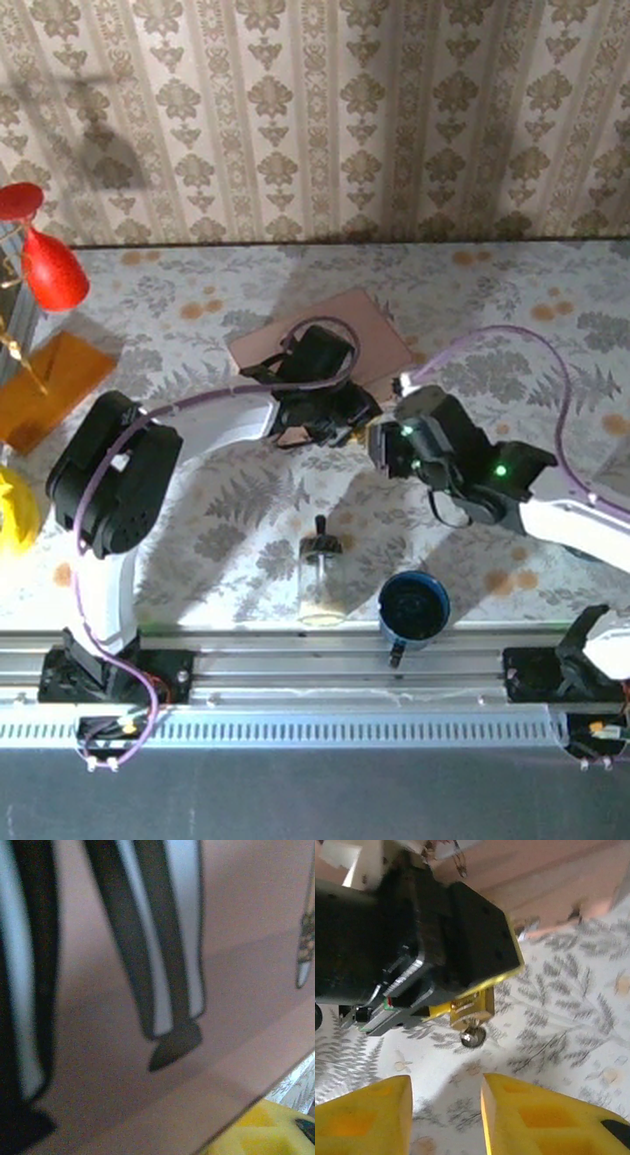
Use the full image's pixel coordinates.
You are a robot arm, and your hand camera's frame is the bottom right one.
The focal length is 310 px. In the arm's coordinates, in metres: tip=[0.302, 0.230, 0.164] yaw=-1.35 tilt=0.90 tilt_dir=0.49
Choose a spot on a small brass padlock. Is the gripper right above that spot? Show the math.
Small brass padlock: pixel (476, 1007)
Spot straight below the gripper: (510, 1100)
Error right in the image ≈ -0.004 m
Error up in the image ≈ 0.046 m
Image right, in the arm's axes = (cos(yaw), sin(yaw)) = (cos(-1.35), sin(-1.35)) = (0.219, -0.976)
Image up, in the arm's axes = (-sin(yaw), cos(yaw)) = (0.976, 0.219)
Move = error right × image right + error up × image up = -0.004 × (0.219, -0.976) + 0.046 × (0.976, 0.219) = (0.044, 0.014) m
Goal = tip + move = (0.302, 0.230) + (0.044, 0.014) = (0.346, 0.244) m
Length of the move = √(0.044² + 0.014²) = 0.046 m
Lined up (within 0.02 m)? 0.046 ≥ 0.02, so no
